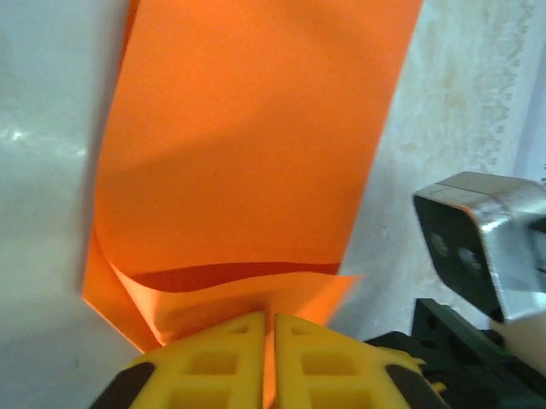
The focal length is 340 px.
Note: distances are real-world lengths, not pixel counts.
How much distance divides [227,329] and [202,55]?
0.060m

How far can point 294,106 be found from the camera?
85 millimetres

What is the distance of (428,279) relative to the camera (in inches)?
10.29

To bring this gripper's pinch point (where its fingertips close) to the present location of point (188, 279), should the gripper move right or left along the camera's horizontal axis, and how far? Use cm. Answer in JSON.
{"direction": "left", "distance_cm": 1.8}

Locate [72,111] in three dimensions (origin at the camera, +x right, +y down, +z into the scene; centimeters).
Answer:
(-3.3, -1.6, 5.7)

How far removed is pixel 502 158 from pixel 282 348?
1.570 feet

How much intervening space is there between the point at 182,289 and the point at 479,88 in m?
0.289

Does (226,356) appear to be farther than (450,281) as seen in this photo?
No

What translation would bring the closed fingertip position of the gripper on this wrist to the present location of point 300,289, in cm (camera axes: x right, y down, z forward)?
(0.9, -1.0, 0.7)

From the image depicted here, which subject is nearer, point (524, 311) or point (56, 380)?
point (56, 380)

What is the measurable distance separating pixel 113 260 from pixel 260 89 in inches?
1.87

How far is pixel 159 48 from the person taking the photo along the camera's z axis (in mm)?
60

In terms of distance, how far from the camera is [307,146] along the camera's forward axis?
0.299ft

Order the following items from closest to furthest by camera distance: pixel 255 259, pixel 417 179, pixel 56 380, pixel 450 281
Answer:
pixel 56 380 < pixel 255 259 < pixel 450 281 < pixel 417 179

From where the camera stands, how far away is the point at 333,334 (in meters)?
0.078

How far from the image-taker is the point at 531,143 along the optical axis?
1.874 feet

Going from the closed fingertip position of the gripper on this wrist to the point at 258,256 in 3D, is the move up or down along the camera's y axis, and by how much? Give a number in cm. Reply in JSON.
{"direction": "up", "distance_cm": 2.1}

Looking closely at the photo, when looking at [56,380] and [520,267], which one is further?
[520,267]

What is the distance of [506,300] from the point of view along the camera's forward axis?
3.79 inches

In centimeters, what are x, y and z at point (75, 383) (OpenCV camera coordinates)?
(-3.8, 3.5, 6.6)

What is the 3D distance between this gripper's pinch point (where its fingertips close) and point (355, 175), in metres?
0.059

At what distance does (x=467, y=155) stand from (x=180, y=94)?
28.6 centimetres

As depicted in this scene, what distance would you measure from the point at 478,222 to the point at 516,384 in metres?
0.058

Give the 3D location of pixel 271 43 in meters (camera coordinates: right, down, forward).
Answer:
(0.001, -0.037, 0.076)

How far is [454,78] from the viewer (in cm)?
21.1

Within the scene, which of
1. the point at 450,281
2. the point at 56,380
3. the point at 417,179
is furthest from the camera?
the point at 417,179

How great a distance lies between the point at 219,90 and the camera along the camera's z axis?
68 mm
